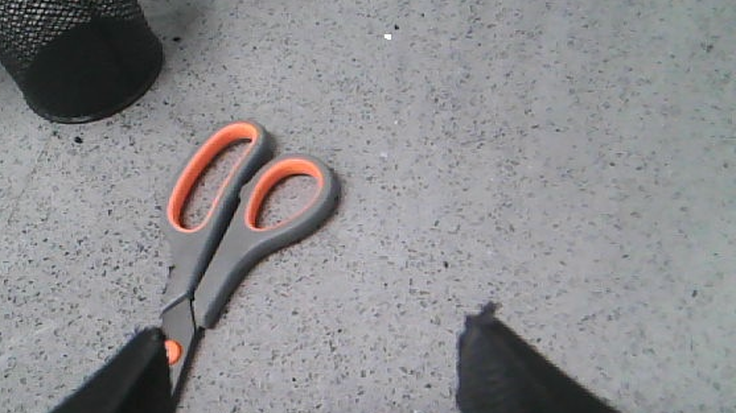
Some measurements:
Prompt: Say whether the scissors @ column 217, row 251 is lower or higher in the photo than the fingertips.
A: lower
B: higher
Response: B: higher

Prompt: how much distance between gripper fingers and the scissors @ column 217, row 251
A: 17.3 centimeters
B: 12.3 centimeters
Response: A: 17.3 centimeters

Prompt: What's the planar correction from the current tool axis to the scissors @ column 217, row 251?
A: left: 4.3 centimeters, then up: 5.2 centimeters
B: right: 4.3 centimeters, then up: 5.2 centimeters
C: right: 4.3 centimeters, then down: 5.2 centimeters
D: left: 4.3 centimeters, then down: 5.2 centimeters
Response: D: left: 4.3 centimeters, then down: 5.2 centimeters

